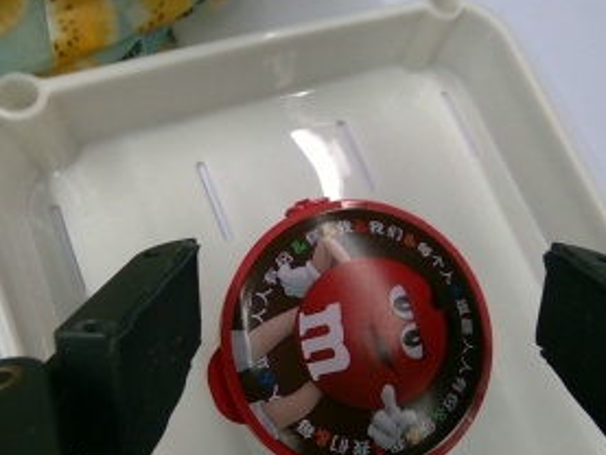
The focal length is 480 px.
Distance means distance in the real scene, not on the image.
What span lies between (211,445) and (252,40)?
14.5 centimetres

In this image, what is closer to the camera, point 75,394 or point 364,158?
point 75,394

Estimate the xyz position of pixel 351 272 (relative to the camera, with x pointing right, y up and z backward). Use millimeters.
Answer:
(11, -10, -111)

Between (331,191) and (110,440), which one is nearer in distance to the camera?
(110,440)

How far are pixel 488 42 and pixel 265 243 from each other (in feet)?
0.50

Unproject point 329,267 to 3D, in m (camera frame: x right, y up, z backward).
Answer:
(0.006, -0.009, -0.110)

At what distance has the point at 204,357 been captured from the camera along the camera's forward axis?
17.4 centimetres

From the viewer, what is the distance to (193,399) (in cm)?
16.9

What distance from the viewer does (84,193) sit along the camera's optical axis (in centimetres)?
18.3

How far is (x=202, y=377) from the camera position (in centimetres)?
17.1

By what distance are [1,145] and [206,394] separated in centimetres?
10.8

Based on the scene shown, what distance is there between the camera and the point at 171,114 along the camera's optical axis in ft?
0.63

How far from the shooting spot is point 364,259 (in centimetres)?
11.2

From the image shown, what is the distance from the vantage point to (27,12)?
149mm

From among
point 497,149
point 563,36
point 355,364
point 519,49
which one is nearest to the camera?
point 355,364

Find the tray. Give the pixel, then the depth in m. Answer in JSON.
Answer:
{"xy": [134, 112], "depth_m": 0.182}

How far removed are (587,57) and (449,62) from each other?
0.10 meters

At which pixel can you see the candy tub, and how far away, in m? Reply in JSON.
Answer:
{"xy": [355, 340], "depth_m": 0.106}

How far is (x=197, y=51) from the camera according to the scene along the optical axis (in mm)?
169
